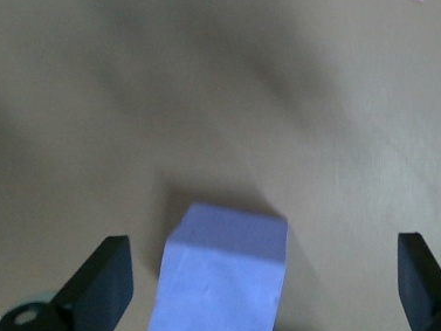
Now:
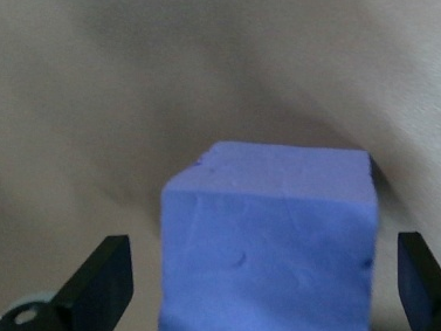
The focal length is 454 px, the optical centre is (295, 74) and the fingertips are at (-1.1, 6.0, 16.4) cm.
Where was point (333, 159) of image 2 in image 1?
[265, 227]
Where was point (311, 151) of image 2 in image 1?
[252, 219]
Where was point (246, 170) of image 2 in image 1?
[213, 231]
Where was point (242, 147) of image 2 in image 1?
[210, 210]
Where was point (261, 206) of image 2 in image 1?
[221, 256]
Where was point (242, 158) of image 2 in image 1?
[210, 220]
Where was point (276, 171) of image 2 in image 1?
[231, 234]
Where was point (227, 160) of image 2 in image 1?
[201, 222]
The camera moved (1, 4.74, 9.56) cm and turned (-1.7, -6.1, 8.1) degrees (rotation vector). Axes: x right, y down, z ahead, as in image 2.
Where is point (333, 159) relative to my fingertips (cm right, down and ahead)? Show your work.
Match in image 1: (265, 227)
Lens distortion: small
Corrected for the turn = (265, 227) rotated by (1.7, 6.1, -8.1) degrees = (334, 212)
Disparity in y = 212 - 159 = 53 px
Pixels from centre = 212 - 74 = 138 px
Depth = (focal length × move down - pixels from centre × move ahead) / disparity = (454 × 4.74 - 138 × 9.56) / 53 = (2151.96 - 1319.28) / 53 = 832.68 / 53 = 15.7 cm
Right of the camera = (x - centre x) × depth / focal length = (333 - 295) × 15.7 / 454 = 1.3 cm
Down from the camera = (y - centre y) × depth / focal length = (159 - 74) × 15.7 / 454 = 2.9 cm
Offset = (right, down, depth) - fingertips = (1.3, 2.9, 15.7) - (-1.1, 6.0, 16.4) = (2.4, -3.1, -0.7) cm
Would the fingertips close on that exact spot? no
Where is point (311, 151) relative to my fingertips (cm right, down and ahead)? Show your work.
Match in image 1: (252, 219)
Lens distortion: small
Corrected for the turn = (252, 219) rotated by (1.7, 6.1, -8.1) degrees = (320, 205)
Disparity in y = 205 - 151 = 54 px
Pixels from centre = 205 - 74 = 131 px
Depth = (focal length × move down - pixels from centre × move ahead) / disparity = (454 × 4.74 - 131 × 9.56) / 54 = (2151.96 - 1252.36) / 54 = 899.6 / 54 = 16.7 cm
Right of the camera = (x - centre x) × depth / focal length = (311 - 295) × 16.7 / 454 = 0.6 cm
Down from the camera = (y - centre y) × depth / focal length = (151 - 74) × 16.7 / 454 = 2.8 cm
Offset = (right, down, depth) - fingertips = (0.6, 2.8, 16.7) - (-1.1, 6.0, 16.4) = (1.7, -3.2, 0.3) cm
Would the fingertips close on that exact spot? no
